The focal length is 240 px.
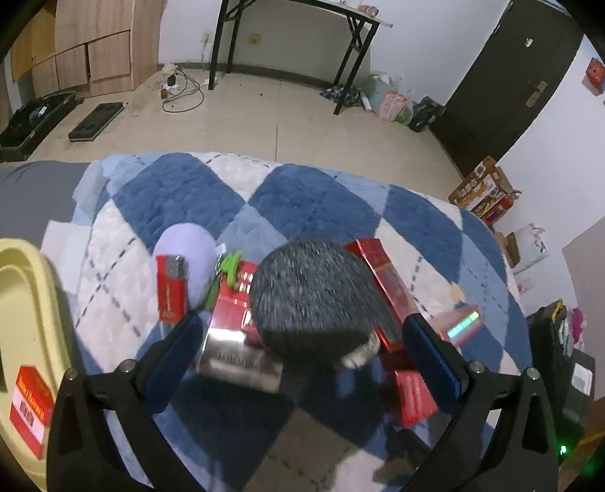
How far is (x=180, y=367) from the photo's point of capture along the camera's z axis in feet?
0.262

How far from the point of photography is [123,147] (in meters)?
0.795

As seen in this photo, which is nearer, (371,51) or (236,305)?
(236,305)

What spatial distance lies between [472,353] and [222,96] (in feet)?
5.215

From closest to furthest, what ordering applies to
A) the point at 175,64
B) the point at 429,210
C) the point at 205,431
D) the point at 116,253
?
1. the point at 205,431
2. the point at 116,253
3. the point at 429,210
4. the point at 175,64

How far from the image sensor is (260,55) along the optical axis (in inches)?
53.18

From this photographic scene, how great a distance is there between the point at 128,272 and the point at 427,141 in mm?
2188

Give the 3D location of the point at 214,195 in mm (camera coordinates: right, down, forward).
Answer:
(-83, -48, 211)

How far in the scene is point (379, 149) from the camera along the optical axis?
1.341 m

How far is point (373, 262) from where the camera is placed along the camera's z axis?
0.583 ft

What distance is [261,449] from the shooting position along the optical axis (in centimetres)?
12.8

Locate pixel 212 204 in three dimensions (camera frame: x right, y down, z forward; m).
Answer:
(-0.083, -0.038, 0.207)

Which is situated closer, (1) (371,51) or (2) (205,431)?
(2) (205,431)

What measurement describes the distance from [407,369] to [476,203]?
1320 millimetres

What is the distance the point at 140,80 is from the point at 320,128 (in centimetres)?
134.3

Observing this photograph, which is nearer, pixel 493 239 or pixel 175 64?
pixel 493 239

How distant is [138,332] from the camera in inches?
5.62

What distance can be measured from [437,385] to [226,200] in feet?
0.694

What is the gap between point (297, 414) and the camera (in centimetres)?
14.9

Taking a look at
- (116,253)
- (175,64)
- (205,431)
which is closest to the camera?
(205,431)

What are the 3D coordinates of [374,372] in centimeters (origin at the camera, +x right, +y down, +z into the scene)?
(6.2, 10.9, 17.7)

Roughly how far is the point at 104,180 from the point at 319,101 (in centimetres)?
164.1

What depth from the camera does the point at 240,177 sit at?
0.747 ft
